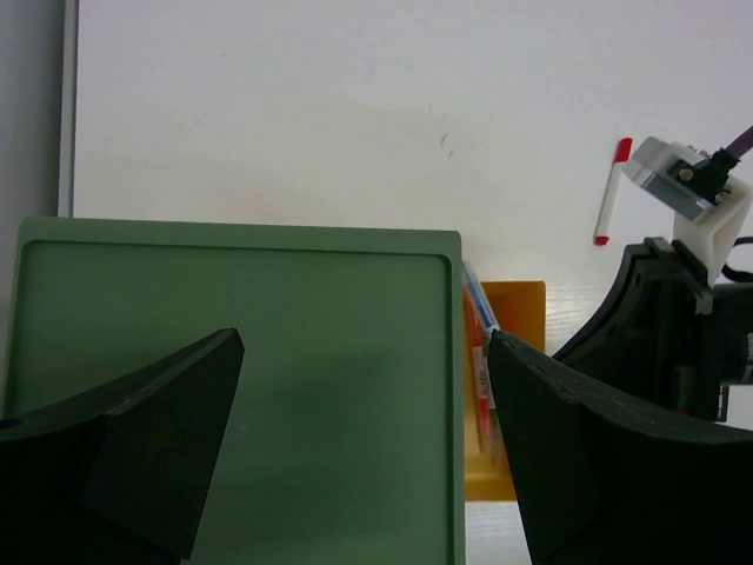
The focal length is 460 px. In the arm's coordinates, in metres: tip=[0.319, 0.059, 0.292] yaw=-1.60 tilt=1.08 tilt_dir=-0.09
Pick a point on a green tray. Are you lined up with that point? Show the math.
Green tray: at (341, 459)
Spot straight below the gripper: (350, 351)
Offset right in the image ≈ -0.004 m
Offset up in the image ≈ -0.048 m
Image right, in the arm's axes = (cos(yaw), sin(yaw)) = (cos(-1.60), sin(-1.60)) = (-0.029, -1.000)
Image up, in the arm's axes = (-sin(yaw), cos(yaw)) = (1.000, -0.029)
Move = offset right × image right + offset up × image up = -0.004 × (-0.029, -1.000) + (-0.048) × (1.000, -0.029) = (-0.048, 0.005) m
New position = tip + move = (0.319, 0.059) + (-0.048, 0.005) = (0.271, 0.064) m
Length of the move = √((-0.048)² + 0.005²) = 0.048 m
Lined up (within 0.02 m)? 0.048 ≥ 0.02, so no
